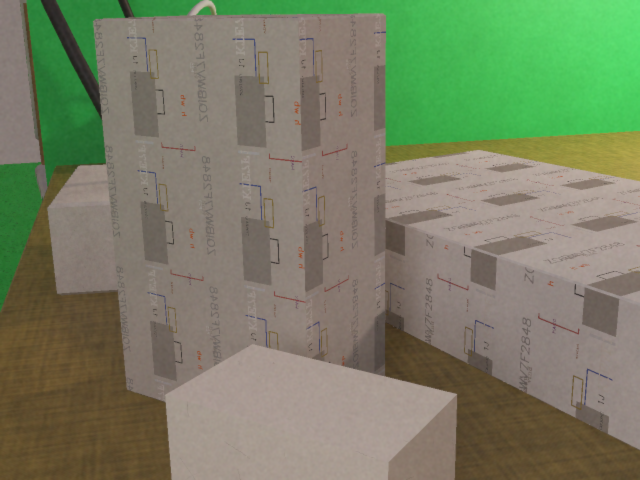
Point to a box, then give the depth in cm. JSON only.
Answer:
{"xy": [245, 188], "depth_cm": 30.4}

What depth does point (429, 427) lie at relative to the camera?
0.726ft

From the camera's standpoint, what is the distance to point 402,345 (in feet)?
1.353

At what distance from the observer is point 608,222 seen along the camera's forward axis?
409 millimetres

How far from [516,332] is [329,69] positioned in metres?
0.144

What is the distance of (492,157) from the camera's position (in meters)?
0.580

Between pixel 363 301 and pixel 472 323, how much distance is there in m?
0.069

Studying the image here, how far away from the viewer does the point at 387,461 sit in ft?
0.663

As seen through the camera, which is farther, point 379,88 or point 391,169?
point 391,169

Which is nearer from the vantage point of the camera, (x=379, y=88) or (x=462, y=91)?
(x=379, y=88)

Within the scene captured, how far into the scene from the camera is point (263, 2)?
0.894m

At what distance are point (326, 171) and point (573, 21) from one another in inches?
30.60

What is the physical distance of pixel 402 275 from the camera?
0.421 metres

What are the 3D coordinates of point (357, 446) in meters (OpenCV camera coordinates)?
(0.009, 0.052, 0.209)

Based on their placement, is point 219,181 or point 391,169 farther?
point 391,169

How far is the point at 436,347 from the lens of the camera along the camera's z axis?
0.407 metres

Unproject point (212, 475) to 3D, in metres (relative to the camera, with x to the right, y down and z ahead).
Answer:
(-0.031, 0.067, 0.237)

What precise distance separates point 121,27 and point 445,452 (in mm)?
198
